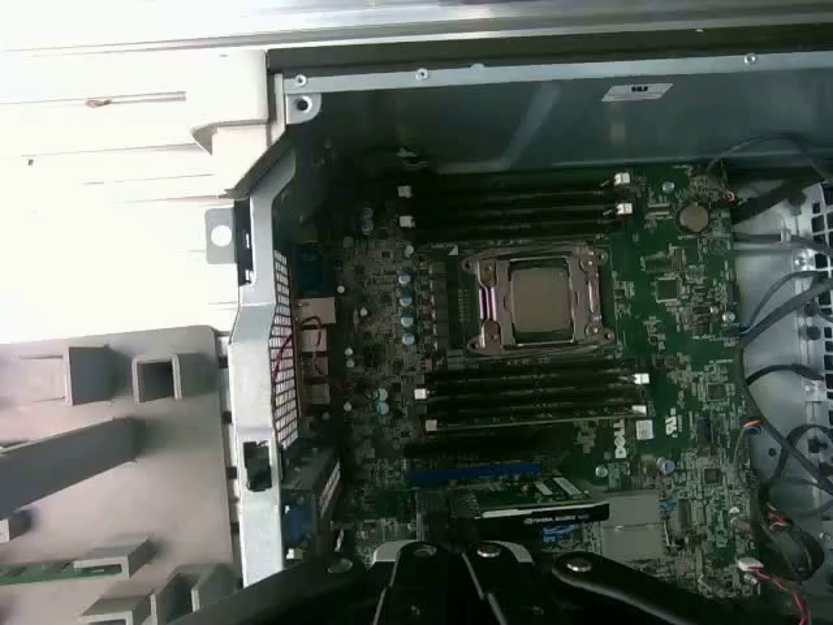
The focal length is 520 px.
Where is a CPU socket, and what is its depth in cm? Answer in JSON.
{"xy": [539, 305], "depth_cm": 35.2}
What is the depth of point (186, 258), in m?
0.374
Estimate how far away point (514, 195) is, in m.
0.360
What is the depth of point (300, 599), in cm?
9.7
